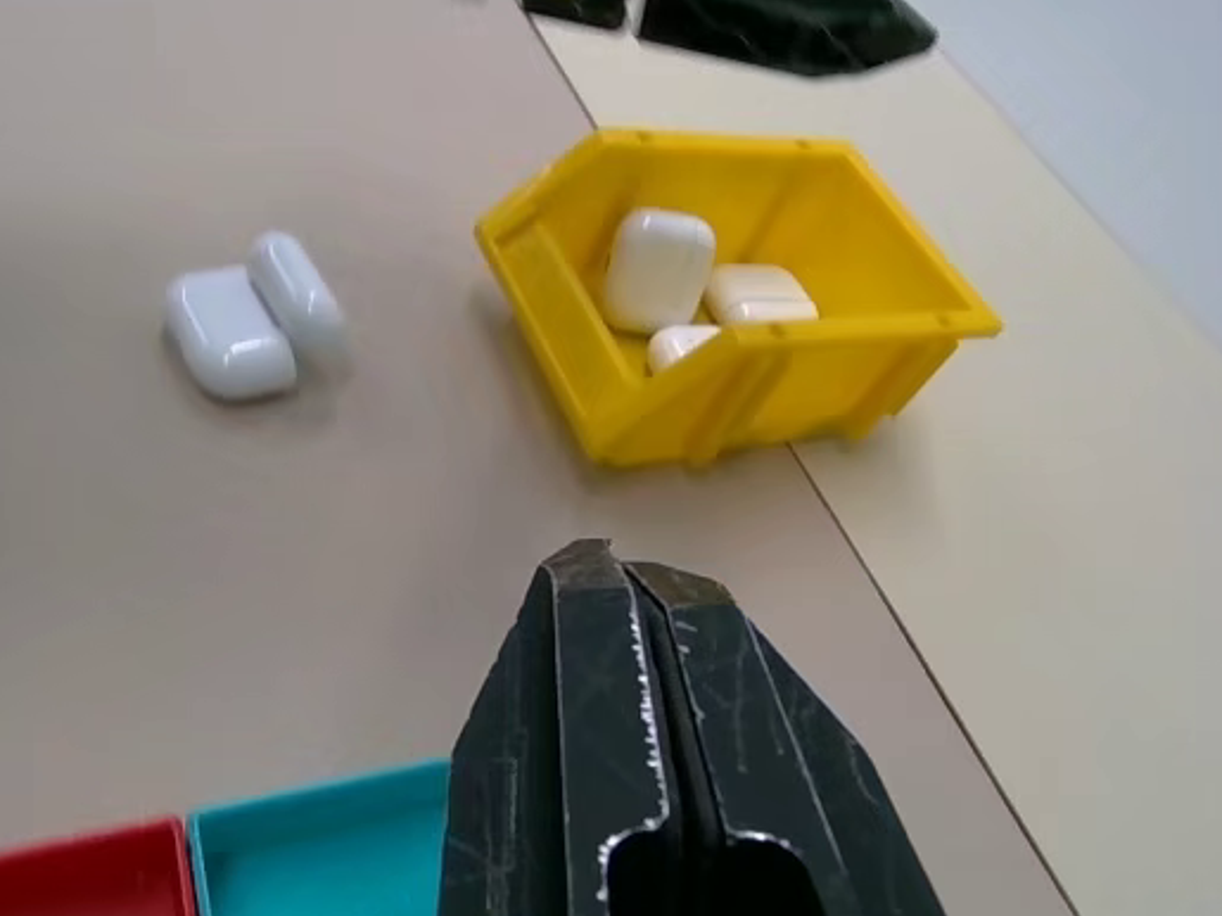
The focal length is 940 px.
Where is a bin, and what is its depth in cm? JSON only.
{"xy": [732, 385], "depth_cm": 32.4}
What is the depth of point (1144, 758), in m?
0.358
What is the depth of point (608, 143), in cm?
34.6
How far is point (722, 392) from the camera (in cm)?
32.6
